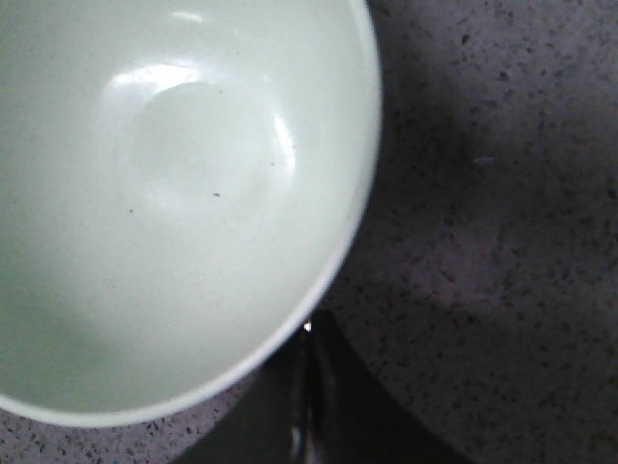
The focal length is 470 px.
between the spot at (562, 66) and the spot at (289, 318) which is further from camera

The spot at (562, 66)

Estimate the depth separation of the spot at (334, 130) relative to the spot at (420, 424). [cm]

About 6.0 cm

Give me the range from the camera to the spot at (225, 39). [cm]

About 14.7 cm

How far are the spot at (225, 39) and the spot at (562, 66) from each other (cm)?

About 10.0 cm

